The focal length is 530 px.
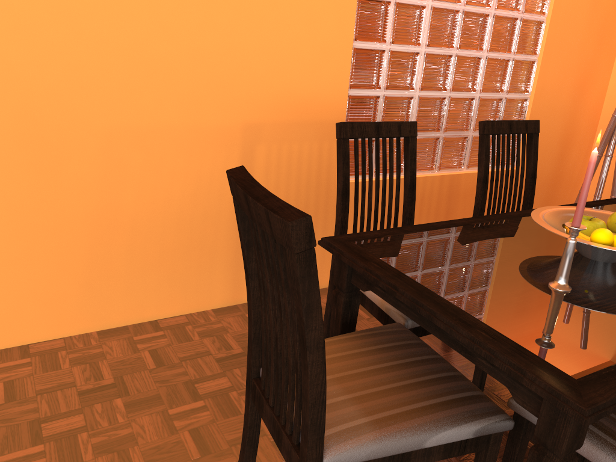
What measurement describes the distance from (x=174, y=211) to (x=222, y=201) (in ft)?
0.59

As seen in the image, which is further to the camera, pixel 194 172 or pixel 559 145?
pixel 559 145

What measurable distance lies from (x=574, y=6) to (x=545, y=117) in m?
0.52

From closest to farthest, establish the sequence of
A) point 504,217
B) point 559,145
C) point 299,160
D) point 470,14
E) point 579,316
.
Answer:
point 579,316, point 504,217, point 299,160, point 470,14, point 559,145

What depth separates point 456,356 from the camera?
1.88m

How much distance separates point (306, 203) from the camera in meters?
2.13

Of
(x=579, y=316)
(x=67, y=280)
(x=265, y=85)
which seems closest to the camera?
(x=579, y=316)

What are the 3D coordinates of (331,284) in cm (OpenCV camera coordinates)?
(7, 16, 163)

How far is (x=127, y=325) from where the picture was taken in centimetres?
191

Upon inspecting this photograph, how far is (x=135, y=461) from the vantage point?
1.32 m

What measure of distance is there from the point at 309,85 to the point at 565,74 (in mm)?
1466

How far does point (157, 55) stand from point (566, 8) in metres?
1.94

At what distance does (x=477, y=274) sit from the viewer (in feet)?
3.69

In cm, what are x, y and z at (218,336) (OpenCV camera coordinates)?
(-32, 37, 189)

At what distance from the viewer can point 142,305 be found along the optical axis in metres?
1.92

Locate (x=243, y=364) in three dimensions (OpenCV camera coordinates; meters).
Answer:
(-0.21, 0.44, 1.74)

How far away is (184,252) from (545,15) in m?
1.95

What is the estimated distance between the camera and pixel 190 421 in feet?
4.82

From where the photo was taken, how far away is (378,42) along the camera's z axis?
206cm

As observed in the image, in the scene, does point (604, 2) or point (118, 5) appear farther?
point (604, 2)

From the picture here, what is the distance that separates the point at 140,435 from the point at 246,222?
0.80m

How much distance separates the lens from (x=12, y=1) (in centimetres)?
143

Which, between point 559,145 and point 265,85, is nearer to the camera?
point 265,85
